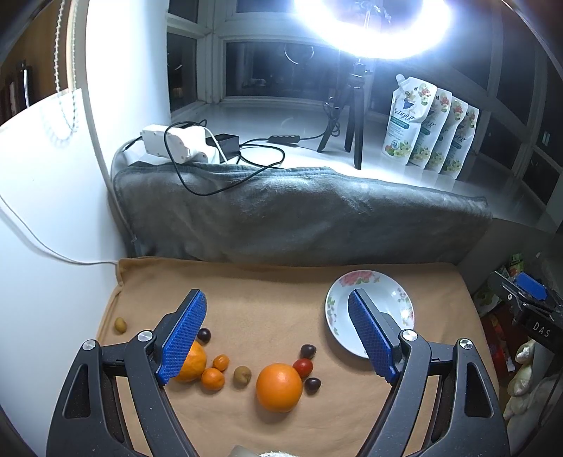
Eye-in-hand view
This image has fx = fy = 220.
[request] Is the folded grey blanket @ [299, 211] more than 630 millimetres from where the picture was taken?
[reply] No.
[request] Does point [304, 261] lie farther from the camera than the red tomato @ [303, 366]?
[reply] Yes.
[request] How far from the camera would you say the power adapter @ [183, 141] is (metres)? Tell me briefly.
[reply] Looking through the camera, the power adapter @ [183, 141] is about 0.277 metres away.
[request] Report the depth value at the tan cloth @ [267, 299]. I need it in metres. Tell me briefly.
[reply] Measured from the camera, the tan cloth @ [267, 299] is 0.383 metres away.
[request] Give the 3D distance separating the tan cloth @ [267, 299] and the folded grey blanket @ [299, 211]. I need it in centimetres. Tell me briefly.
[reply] Between the tan cloth @ [267, 299] and the folded grey blanket @ [299, 211], the distance is 16.9 centimetres.
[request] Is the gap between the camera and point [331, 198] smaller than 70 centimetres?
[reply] Yes.
